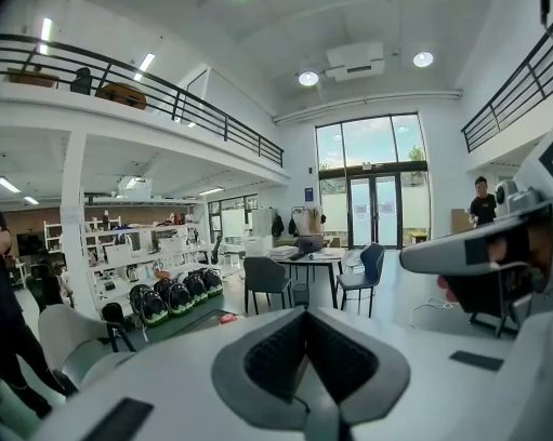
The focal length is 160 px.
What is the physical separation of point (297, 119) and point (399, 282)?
18.449 ft

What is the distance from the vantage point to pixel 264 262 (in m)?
1.529

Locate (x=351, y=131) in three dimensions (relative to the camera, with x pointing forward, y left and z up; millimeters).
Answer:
(4662, -2366, 2994)

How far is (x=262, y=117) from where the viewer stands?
494.4 cm

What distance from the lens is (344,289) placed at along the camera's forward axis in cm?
152.9

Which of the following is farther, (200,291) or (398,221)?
(398,221)

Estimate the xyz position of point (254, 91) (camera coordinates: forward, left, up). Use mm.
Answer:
(4277, 764, 3893)

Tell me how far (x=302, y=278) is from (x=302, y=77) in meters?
4.969

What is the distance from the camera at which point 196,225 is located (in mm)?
2905

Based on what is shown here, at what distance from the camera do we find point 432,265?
93 millimetres

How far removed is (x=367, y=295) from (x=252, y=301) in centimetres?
167.2

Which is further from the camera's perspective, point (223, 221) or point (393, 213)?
point (223, 221)

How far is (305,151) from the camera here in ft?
17.366

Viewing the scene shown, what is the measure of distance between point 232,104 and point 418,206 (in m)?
6.044

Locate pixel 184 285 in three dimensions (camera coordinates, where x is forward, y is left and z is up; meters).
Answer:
(2.062, 1.289, -0.880)

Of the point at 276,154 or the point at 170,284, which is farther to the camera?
the point at 276,154

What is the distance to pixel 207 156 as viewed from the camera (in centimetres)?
292.3

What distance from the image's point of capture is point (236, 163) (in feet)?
11.700

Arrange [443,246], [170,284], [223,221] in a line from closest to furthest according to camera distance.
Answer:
[443,246] < [170,284] < [223,221]

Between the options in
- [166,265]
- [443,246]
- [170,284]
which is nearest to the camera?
[443,246]

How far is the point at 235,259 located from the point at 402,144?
680.1cm

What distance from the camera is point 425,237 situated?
3.403 m

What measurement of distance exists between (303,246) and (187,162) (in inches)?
127.04
